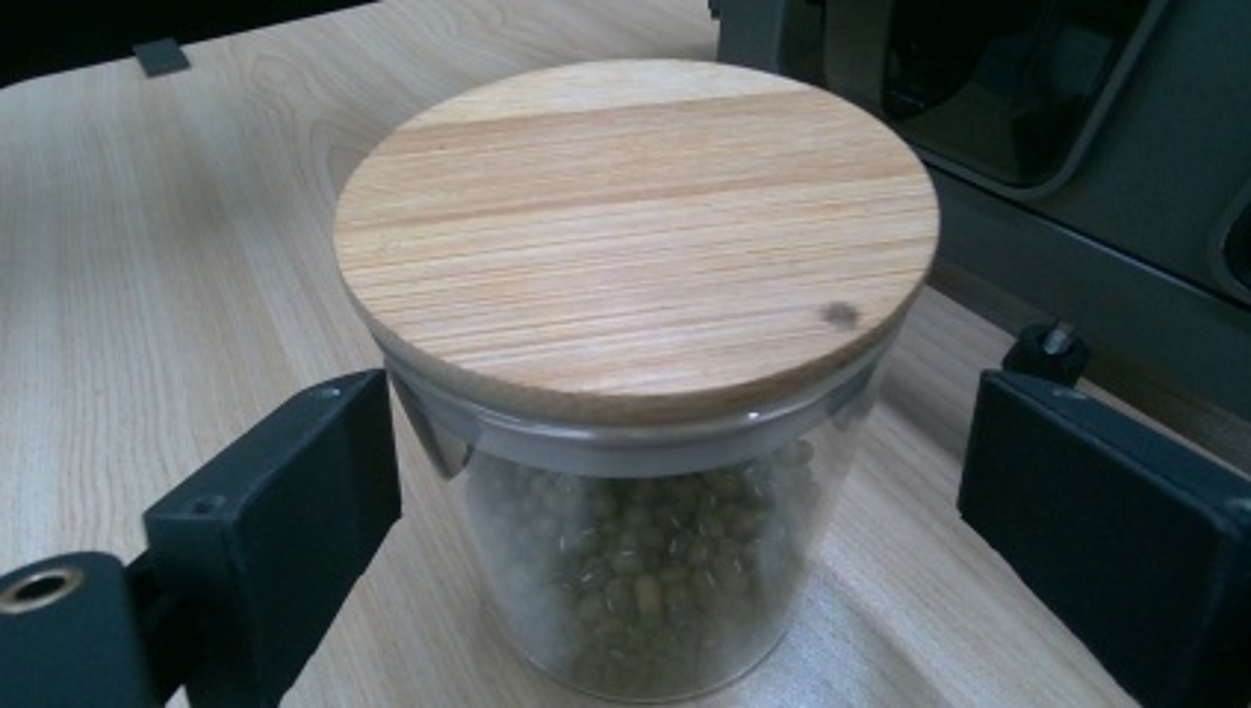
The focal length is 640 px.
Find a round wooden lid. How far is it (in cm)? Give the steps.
Position in the image: (635, 231)
Opposite edges: (334, 243), (933, 243)
Apparent size = 933 - 334 = 599 px
Physical size ≈ 7.7 cm
Distance = focal length · physical size / apparent size = 640 · 7.7 / 599 = 8.2 cm
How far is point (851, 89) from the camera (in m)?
0.17
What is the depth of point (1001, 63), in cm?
15.9
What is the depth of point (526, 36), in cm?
38.8
